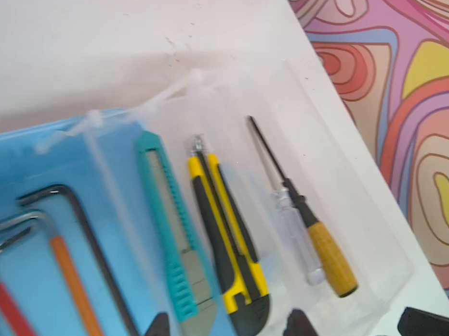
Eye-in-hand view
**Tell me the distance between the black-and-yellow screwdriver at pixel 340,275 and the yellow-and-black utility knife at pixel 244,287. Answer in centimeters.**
7.7cm

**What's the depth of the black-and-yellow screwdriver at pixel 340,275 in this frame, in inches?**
10.1in

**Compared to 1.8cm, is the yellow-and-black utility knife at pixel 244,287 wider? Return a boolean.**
True

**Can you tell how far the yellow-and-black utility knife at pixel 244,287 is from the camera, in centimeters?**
25.1cm

